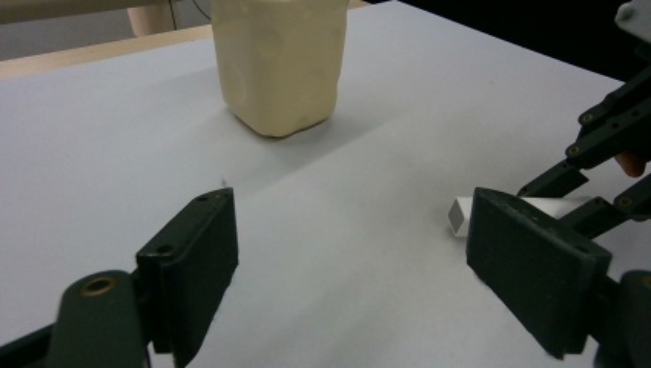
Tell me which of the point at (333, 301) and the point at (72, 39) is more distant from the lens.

point at (72, 39)

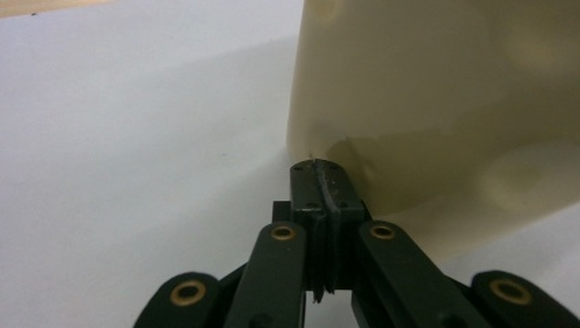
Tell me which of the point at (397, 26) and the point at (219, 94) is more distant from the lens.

point at (219, 94)

